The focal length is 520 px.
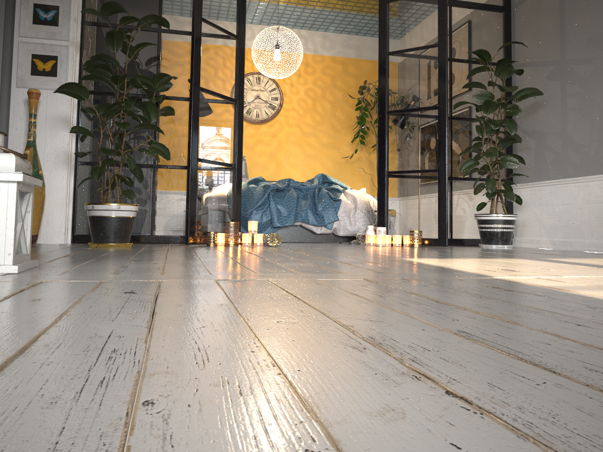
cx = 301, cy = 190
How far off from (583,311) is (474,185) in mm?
3780

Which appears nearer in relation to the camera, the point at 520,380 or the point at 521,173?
the point at 520,380

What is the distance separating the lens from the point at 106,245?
3.45m

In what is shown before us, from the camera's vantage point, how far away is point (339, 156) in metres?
7.50

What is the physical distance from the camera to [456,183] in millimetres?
4956

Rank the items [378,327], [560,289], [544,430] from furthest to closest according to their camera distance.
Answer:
1. [560,289]
2. [378,327]
3. [544,430]

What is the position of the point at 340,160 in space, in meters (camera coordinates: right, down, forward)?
(0.56, -0.43, 7.49)

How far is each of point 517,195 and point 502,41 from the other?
163 centimetres

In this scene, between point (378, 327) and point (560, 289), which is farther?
point (560, 289)

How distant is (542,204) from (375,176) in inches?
124

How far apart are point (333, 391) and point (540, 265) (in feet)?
7.33

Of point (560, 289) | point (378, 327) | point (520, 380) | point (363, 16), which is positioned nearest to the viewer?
point (520, 380)

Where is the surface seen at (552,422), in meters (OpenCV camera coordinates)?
(0.22, 0.20, 0.46)

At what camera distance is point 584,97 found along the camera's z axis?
13.9ft

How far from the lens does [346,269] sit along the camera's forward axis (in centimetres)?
205

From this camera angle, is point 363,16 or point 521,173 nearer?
point 521,173

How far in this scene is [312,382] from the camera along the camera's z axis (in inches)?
22.3

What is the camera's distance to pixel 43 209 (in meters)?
3.75

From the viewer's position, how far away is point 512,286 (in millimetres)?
1517

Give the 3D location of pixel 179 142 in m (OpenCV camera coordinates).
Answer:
(-1.02, -0.40, 4.36)

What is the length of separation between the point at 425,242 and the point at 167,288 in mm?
3456

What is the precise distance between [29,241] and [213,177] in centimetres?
230

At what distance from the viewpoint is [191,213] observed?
3914 mm
